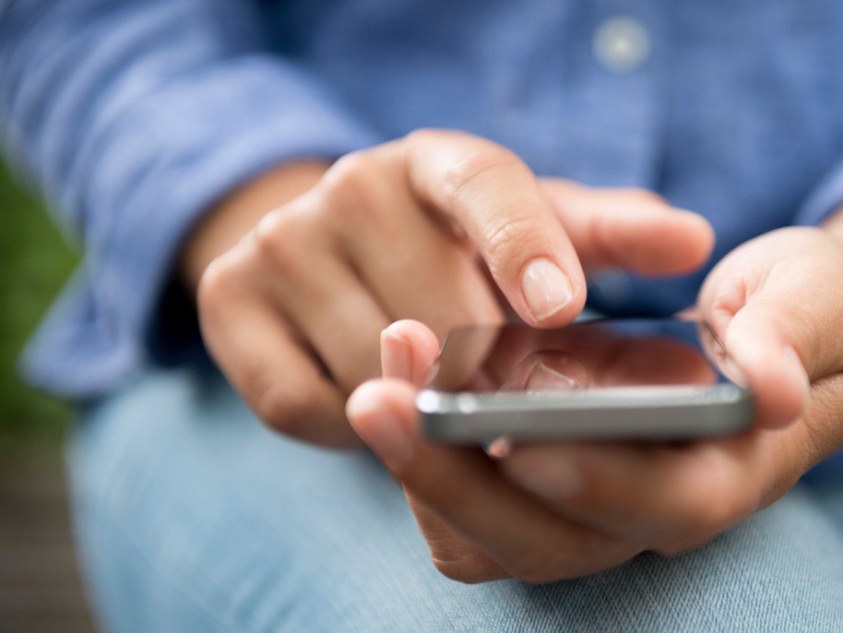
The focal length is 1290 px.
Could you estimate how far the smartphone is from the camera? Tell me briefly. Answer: Looks like 25.0 centimetres.
